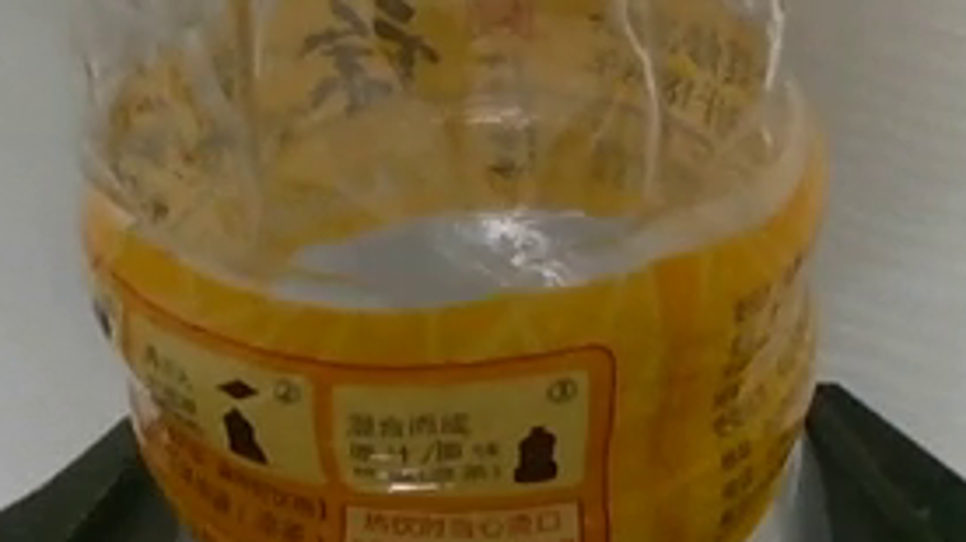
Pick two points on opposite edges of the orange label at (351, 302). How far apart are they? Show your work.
Physical size ≈ 5.5 cm
Edges: (99, 302), (810, 302)
Size in the image = 810 − 99 = 711 px
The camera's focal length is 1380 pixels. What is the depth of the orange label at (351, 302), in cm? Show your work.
Distance = focal length × physical size ÷ size in the image = 1380 × 5.5 ÷ 711 = 10.7 cm
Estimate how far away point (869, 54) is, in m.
0.146
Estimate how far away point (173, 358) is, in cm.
10.2
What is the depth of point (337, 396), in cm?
9.8
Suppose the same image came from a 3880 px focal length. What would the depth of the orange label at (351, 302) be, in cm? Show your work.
Distance = focal length × physical size ÷ size in the image = 3880 × 5.5 ÷ 711 = 30.0 cm
